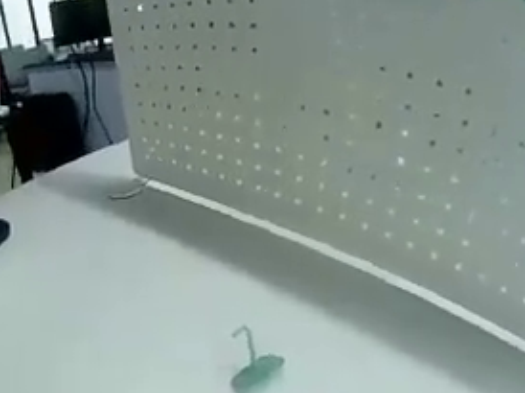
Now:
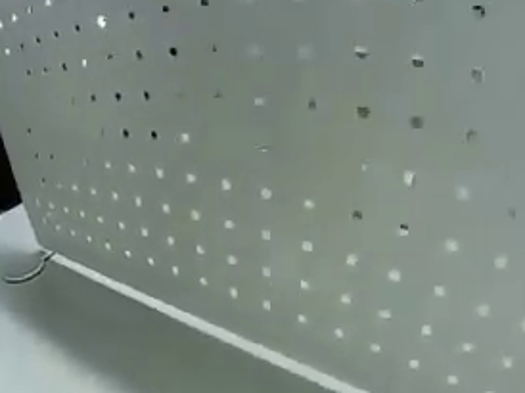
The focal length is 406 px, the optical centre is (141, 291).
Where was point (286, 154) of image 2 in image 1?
[339, 116]
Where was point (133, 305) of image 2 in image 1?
[218, 216]
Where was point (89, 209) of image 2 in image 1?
[194, 145]
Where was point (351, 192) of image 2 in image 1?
[373, 139]
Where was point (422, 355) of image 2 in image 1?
[413, 239]
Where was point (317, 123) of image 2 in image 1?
[357, 101]
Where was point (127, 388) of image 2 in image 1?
[224, 260]
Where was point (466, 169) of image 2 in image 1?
[433, 129]
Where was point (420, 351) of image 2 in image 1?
[412, 236]
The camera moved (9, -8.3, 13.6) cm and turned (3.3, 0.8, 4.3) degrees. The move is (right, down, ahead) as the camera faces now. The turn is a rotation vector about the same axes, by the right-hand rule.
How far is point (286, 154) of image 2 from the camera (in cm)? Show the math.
In image 1: (339, 116)
Lens distortion: too large to triangulate
Estimated depth ≈ 18.2 cm
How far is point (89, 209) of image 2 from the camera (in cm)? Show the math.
In image 1: (194, 145)
Lens distortion: too large to triangulate
Estimated depth ≈ 33.7 cm
